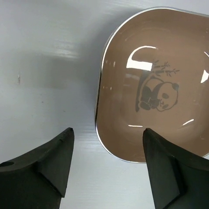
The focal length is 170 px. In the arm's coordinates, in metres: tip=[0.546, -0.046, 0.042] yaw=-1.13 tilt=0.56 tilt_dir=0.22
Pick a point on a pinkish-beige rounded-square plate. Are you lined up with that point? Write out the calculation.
Pinkish-beige rounded-square plate: pixel (169, 87)
Going straight down, the gripper lands at: (104, 116)
Error right in the image: about 0.075 m
Error up in the image: about 0.028 m
Image right, in the arm's axes = (cos(yaw), sin(yaw)) = (cos(-1.13), sin(-1.13)) = (0.427, -0.904)
Image up, in the arm's axes = (-sin(yaw), cos(yaw)) = (0.904, 0.427)
Move = error right * image right + error up * image up = 0.075 * (0.427, -0.904) + 0.028 * (0.904, 0.427) = (0.057, -0.056) m
New position = tip + move = (0.546, -0.046) + (0.057, -0.056) = (0.603, -0.102) m
Distance to move = sqrt(0.057^2 + (-0.056)^2) = 0.080 m
Lined up (within 0.02 m)? 0.080 >= 0.02, so no
